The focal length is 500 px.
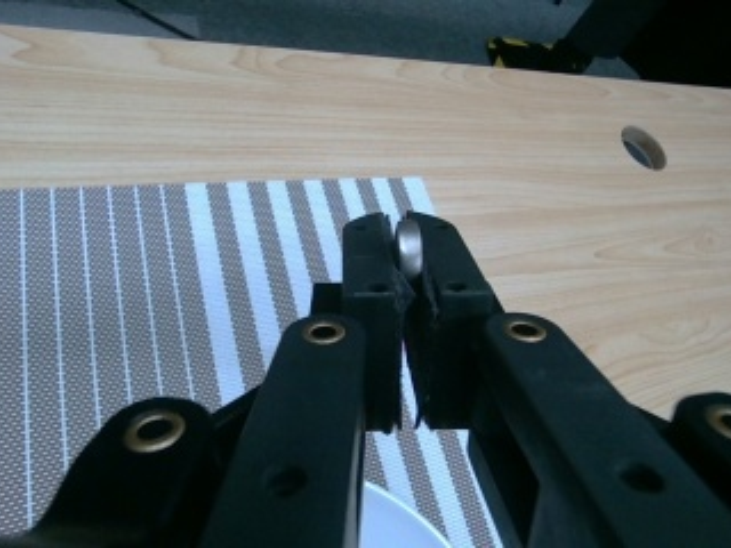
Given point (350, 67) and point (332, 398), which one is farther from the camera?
point (350, 67)

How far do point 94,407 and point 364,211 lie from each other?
177 mm

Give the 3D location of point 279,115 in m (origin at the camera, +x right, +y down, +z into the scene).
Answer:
(-0.055, -0.102, 0.317)

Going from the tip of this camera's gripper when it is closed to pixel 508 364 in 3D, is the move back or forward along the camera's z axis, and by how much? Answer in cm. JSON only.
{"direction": "back", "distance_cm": 3.8}

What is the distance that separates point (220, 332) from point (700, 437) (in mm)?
215

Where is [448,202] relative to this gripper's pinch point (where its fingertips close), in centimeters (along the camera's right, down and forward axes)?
(5.1, -4.4, 22.5)

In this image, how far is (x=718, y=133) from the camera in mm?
505

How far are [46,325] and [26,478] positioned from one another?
64 millimetres

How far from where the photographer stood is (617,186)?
0.406 metres

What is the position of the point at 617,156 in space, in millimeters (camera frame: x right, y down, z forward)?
(217, -101, 425)

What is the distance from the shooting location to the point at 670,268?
0.381 metres

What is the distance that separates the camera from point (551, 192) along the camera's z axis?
1.226 ft

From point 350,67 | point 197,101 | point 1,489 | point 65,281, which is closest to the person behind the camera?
point 1,489

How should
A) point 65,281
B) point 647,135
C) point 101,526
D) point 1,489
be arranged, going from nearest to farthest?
point 101,526 < point 1,489 < point 65,281 < point 647,135

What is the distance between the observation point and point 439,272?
9.2 centimetres

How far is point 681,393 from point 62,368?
14.21 inches

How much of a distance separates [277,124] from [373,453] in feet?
0.672

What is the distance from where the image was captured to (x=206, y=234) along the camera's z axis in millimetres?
264

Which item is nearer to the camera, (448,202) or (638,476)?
(638,476)

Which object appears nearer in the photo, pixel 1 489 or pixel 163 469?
pixel 163 469

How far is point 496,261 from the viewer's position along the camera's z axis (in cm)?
32.3

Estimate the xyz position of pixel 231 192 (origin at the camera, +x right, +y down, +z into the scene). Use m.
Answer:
(-0.075, -0.046, 0.280)

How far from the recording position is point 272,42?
4.373ft

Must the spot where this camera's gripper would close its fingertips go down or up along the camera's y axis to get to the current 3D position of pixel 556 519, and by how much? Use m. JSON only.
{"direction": "down", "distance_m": 0.032}

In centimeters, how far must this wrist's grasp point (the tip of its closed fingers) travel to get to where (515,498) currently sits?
5.5

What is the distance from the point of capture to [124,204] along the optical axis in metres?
0.256

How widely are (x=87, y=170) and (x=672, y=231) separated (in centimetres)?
42.3
